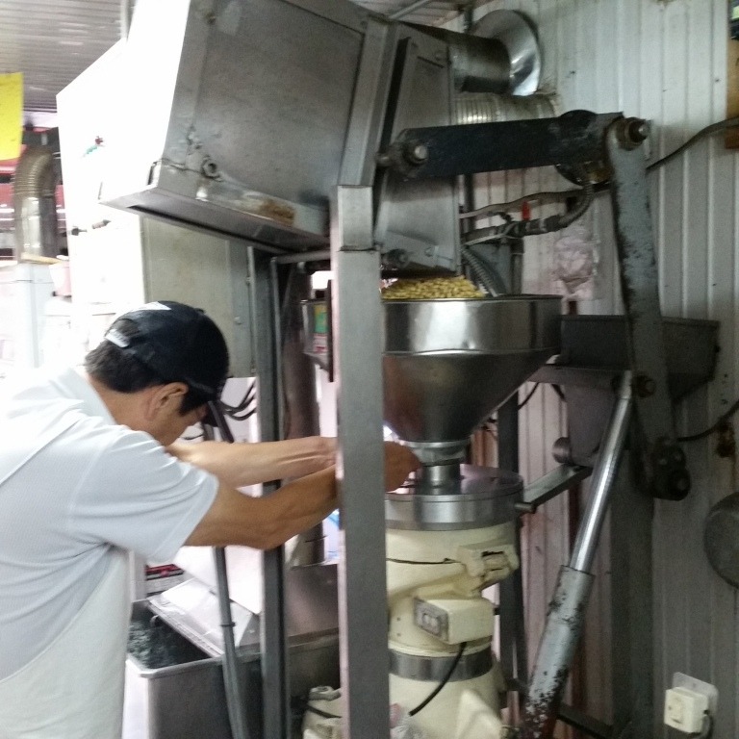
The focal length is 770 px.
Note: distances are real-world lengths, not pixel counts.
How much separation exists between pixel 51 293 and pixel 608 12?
230 cm

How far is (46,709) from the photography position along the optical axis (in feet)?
3.88

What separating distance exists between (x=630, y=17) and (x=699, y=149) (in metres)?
0.38

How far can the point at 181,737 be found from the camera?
161cm

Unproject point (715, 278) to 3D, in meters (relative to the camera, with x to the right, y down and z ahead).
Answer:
(0.72, -0.19, 1.60)

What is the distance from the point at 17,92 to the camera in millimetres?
2299

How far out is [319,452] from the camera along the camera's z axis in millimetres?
1512

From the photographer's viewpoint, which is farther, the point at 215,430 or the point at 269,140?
the point at 215,430

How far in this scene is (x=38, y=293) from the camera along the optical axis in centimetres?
309

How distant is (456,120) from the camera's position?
169 centimetres

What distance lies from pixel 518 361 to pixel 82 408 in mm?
744

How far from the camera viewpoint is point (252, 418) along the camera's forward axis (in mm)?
2244

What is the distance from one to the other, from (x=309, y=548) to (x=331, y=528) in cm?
99

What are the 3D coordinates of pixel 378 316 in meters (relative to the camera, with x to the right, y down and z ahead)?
(0.01, -0.09, 1.23)

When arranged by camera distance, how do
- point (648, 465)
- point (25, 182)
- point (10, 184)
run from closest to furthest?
point (648, 465) < point (25, 182) < point (10, 184)

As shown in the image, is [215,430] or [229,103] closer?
[229,103]

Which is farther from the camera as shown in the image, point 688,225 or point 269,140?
point 688,225

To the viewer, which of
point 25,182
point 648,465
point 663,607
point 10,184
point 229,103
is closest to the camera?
point 229,103

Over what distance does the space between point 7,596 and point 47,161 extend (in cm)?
228

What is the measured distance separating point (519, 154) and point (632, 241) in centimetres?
28

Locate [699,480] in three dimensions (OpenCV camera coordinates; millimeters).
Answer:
(712, 240, 1657)

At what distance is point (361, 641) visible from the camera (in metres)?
1.24

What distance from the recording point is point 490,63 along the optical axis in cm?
186
